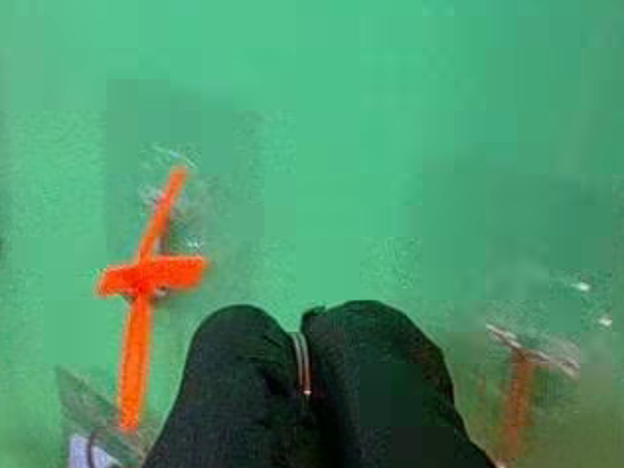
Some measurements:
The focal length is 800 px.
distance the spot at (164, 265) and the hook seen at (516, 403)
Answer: About 8.6 centimeters.
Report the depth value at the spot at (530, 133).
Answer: About 12.8 centimeters.
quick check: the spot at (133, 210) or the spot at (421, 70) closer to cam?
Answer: The spot at (421, 70).
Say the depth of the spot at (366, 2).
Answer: About 14.2 centimeters.
